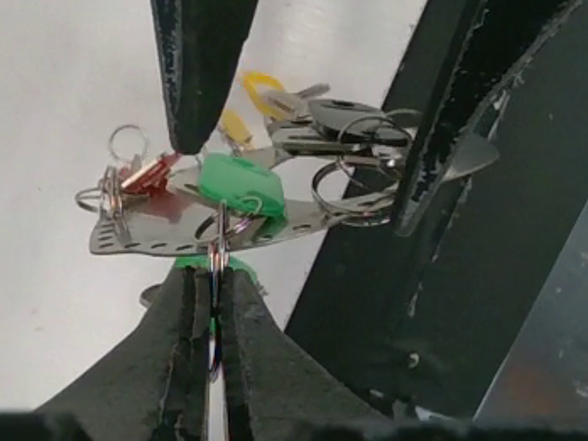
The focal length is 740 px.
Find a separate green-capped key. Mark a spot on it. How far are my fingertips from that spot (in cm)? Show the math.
Where the fingertips would meet: pixel (219, 280), depth ≈ 14.9 cm
Separate green-capped key: pixel (239, 183), depth ≈ 16.5 cm
Ahead = object depth - fingertip depth = 16.5 - 14.9 = 1.6 cm
Right of the fingertips ≈ 0.4 cm
Down from the fingertips ≈ -2.0 cm
Total distance = √(ahead² + right² + down²) = √(1.6² + 0.4² + (-2.0)²) = 2.6 cm
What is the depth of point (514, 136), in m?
0.414
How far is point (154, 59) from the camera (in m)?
0.419
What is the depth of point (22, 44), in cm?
42.3
